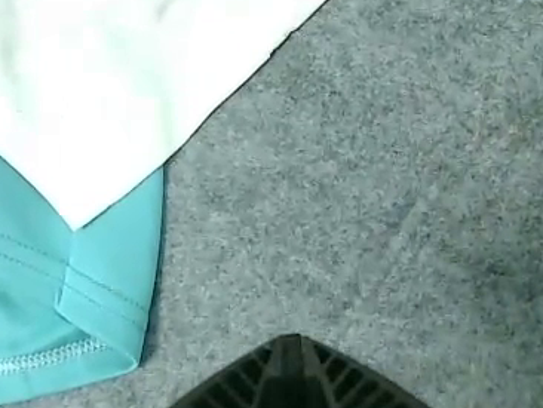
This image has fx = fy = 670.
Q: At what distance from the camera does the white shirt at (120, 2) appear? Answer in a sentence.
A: The depth is 261 mm.
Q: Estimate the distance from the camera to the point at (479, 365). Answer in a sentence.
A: The camera is 253 mm from the point at (479, 365).
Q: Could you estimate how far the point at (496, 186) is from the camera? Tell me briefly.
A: Roughly 259 mm.
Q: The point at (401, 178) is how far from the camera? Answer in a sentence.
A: I'd say 263 mm.
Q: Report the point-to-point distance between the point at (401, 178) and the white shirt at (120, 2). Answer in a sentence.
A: I'd say 124 mm.
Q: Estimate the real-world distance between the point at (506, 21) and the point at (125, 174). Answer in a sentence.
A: The distance is about 162 mm.
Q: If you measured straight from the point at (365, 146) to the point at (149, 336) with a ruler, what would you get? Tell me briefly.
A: Approximately 113 mm.
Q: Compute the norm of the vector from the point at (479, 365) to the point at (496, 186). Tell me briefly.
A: About 71 mm.
